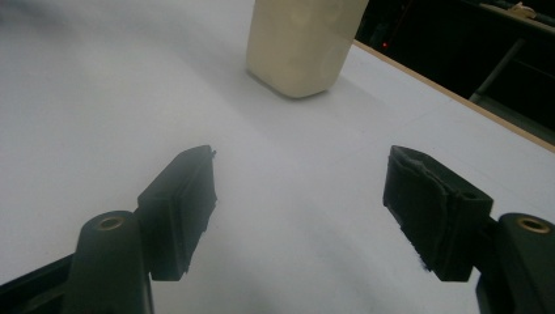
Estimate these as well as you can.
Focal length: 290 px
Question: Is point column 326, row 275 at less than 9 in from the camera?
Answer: yes

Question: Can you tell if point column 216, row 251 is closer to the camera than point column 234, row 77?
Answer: yes

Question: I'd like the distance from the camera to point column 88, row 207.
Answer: 5.6 in

